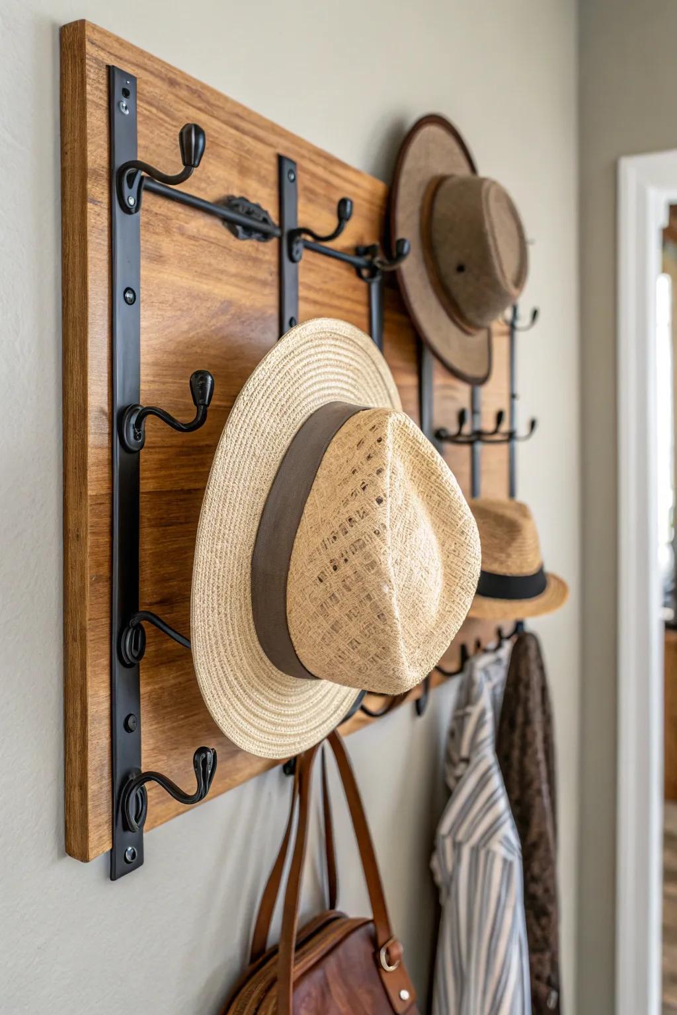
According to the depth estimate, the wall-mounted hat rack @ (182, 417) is 103.8 centimeters from the camera.
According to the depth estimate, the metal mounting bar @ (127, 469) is 97.5 centimeters from the camera.
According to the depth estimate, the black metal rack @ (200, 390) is 94.2 centimeters from the camera.
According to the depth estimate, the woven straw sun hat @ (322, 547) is 97.3 centimeters from the camera.
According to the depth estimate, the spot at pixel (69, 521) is 94.8 centimeters from the camera.
